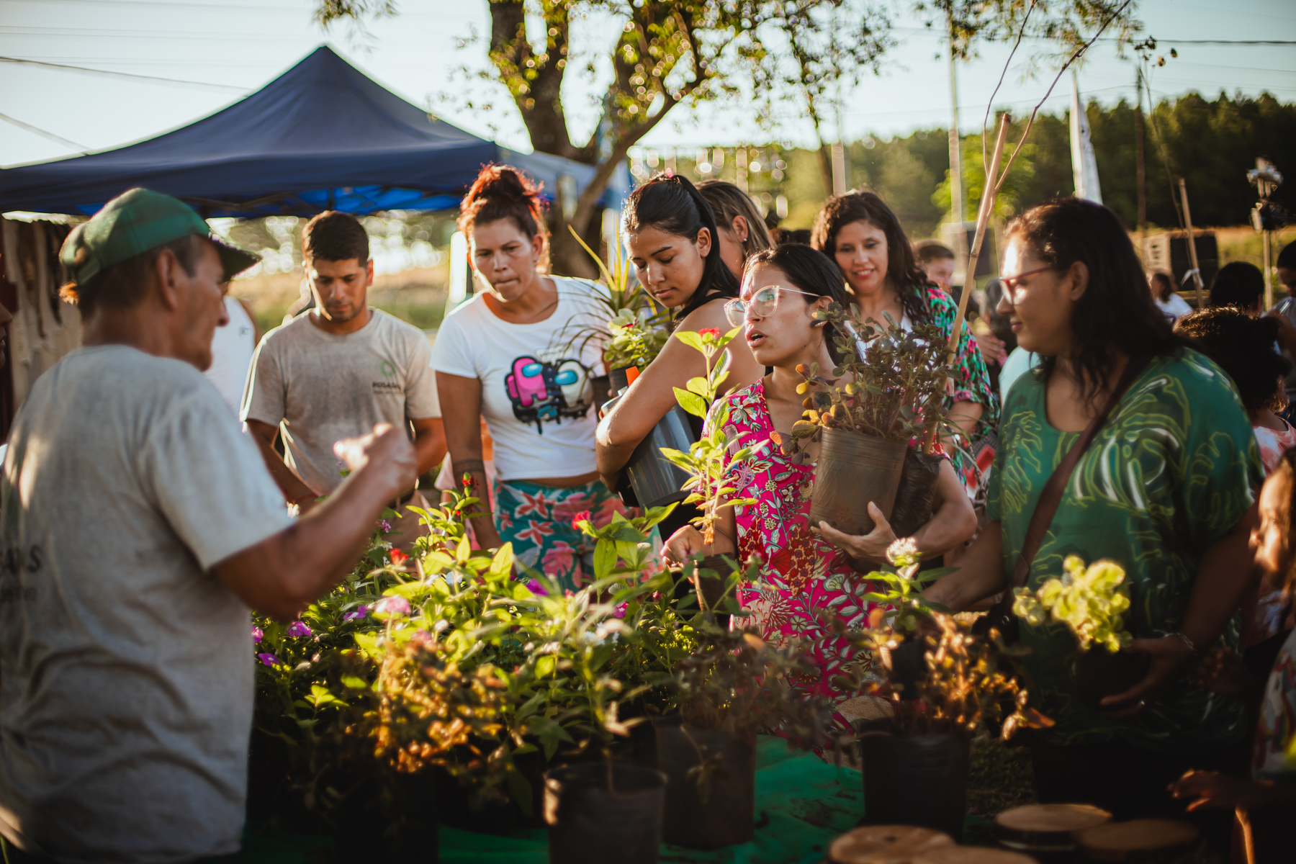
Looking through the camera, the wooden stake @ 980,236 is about 1.68 meters away.
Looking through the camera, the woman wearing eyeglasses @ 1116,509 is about 1.68 meters away.
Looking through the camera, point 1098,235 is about 1.78 meters away.
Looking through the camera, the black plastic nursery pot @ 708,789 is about 1.49 meters away.
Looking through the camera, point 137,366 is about 1.41 meters away.
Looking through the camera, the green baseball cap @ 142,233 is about 1.45 meters away.
